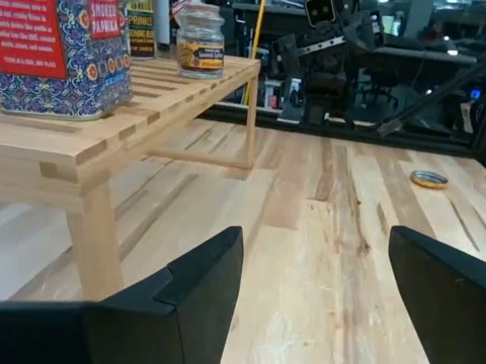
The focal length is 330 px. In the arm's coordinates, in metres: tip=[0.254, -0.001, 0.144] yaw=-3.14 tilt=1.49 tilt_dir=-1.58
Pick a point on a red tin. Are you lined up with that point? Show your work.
Red tin: at (55, 46)
Where the gripper would land if lowered straight down: below the image
Offset right in the image ≈ -0.115 m
Offset up in the image ≈ 0.062 m
Image right, in the arm's axes = (cos(yaw), sin(yaw)) = (cos(-3.14), sin(-3.14)) = (-1.000, -0.002)
Image up, in the arm's axes = (-sin(yaw), cos(yaw)) = (0.002, -1.000)
Move = offset right · image right + offset up · image up = -0.115 · (-1.000, -0.002) + 0.062 · (0.002, -1.000) = (0.115, -0.062) m
Goal = tip + move = (0.254, -0.001) + (0.115, -0.062) = (0.369, -0.063) m
Distance to move = √(0.115² + (-0.062)²) = 0.131 m
Lined up (within 0.02 m)? 0.131 ≥ 0.02, so no
